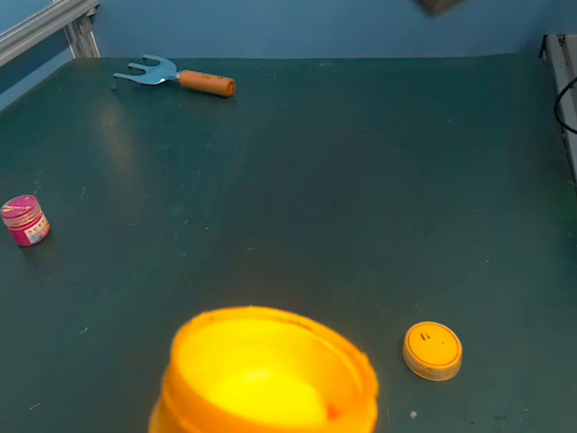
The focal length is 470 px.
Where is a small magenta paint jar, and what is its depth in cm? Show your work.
Location: (22, 214)
Edges: (14, 198), (37, 243)
Span in the image = √((37 - 14)² + (243 - 198)²) = 51 px
Actual span ≈ 4.3 cm
Depth = focal length · actual span / span in the image = 470 · 4.3 / 51 = 39.6 cm
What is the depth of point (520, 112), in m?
0.472
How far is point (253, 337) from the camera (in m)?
0.069
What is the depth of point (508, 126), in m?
0.459
